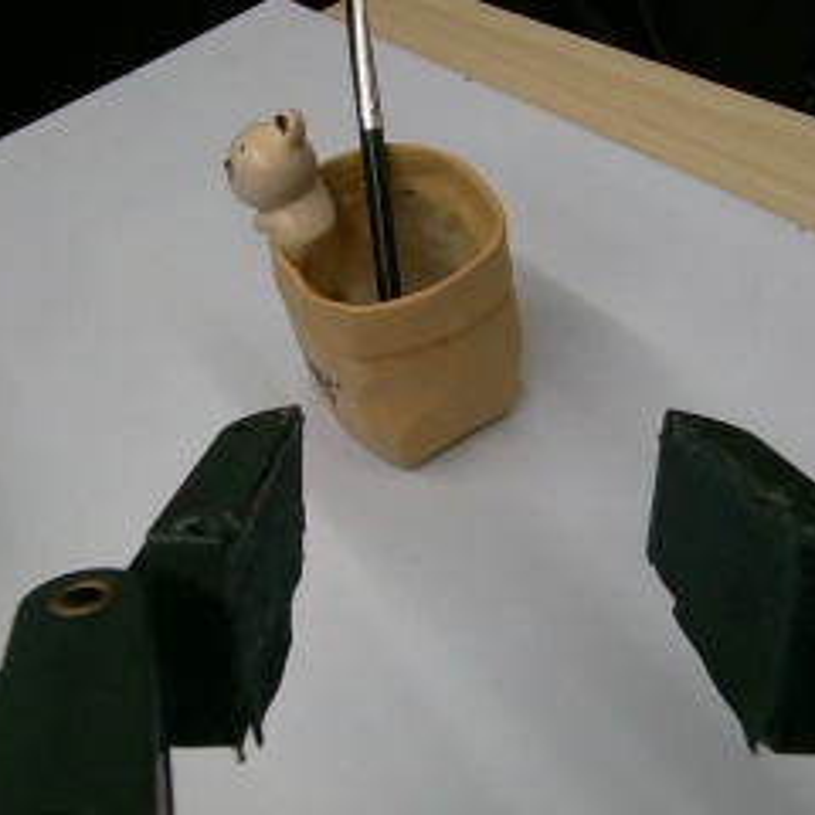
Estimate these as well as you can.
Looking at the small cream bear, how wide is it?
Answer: around 24 millimeters
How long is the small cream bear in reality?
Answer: around 36 millimeters
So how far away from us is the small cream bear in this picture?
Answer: around 207 millimeters
